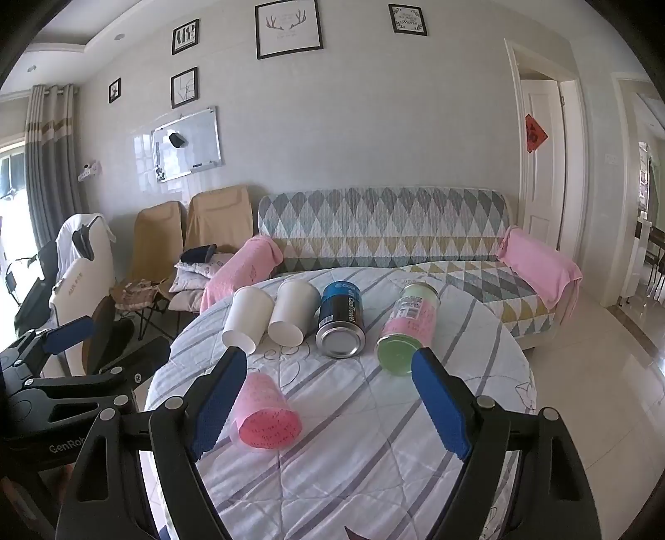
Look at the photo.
Edge to edge, how wide is the blue can at 340,336? Roughly is fine.
Something like 0.06 m.

How wide is the white paper cup at 299,298, for grasping purposes? Roughly is fine.
0.06 m

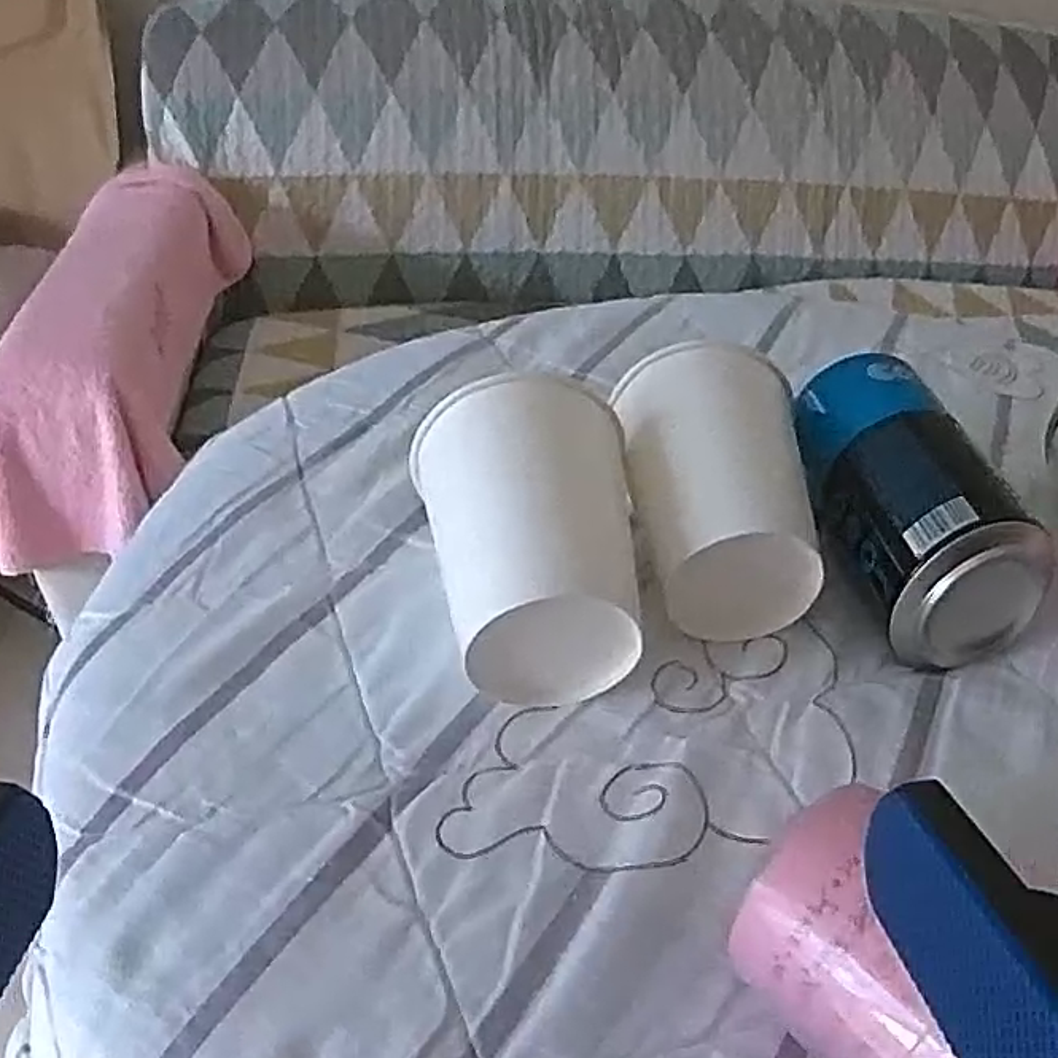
Edge to edge, how wide is the white cup at 524,454? Roughly is fine.
Something like 0.06 m.

